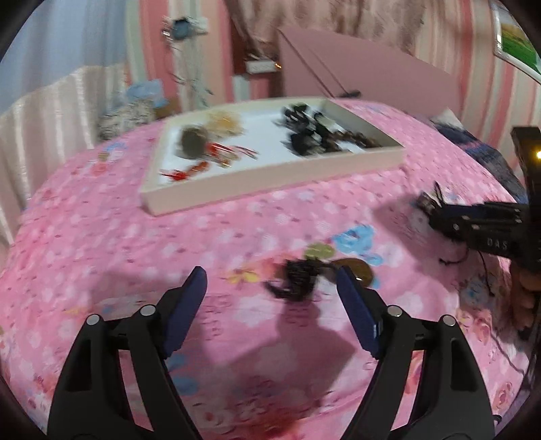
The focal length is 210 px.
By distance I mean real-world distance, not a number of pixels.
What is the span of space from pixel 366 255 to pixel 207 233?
137 millimetres

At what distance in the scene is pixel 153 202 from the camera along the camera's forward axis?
0.599 feet

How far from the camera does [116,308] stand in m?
0.121

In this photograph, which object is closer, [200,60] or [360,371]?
[360,371]

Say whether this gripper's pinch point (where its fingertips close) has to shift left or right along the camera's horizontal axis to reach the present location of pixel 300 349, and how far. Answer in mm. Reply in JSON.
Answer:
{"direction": "right", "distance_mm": 19}

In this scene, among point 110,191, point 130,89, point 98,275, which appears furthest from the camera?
point 130,89

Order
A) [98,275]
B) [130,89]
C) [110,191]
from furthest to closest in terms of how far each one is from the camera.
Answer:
[130,89] → [110,191] → [98,275]

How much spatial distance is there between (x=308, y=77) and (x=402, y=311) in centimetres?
112.9

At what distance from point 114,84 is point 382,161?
1.192m

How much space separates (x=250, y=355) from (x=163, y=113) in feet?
2.963

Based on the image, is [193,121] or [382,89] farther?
[382,89]

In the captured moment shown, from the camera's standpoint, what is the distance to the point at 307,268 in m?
0.138

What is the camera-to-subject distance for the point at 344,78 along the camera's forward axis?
3.095 ft

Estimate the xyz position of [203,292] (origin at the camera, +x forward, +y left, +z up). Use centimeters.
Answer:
(10.5, 3.6, -4.2)

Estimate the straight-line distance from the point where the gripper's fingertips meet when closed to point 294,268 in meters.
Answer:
0.018

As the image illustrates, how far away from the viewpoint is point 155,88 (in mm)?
772

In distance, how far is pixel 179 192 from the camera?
0.185 m

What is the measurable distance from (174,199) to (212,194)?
3.9 centimetres

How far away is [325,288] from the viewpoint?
0.458 ft

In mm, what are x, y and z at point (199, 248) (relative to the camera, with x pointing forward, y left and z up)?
(168, 59, -27)

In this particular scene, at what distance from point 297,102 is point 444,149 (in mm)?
336

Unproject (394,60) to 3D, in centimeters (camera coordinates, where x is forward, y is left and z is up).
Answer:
(92.9, -83.8, 105.6)

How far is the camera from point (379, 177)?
23.9 cm

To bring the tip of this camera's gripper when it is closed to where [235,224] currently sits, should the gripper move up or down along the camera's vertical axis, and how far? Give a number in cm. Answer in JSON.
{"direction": "up", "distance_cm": 2.7}

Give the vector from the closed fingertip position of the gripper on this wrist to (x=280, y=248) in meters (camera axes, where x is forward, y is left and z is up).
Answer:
(0.036, -0.009, 0.009)

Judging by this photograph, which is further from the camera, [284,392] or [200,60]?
[200,60]

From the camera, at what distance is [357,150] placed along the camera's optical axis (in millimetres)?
288
